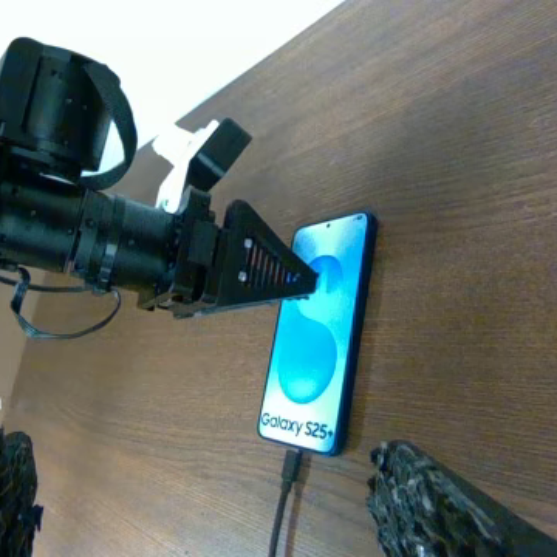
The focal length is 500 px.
Question: Longest side of the phone — how long (centimeters)? Answer in a sentence.
Answer: I'd put the phone at 15.3 centimeters.

Question: How far does the phone lie from the point of view of this shot (centimeters)? Tell me briefly.
Answer: 33.5 centimeters from the camera.

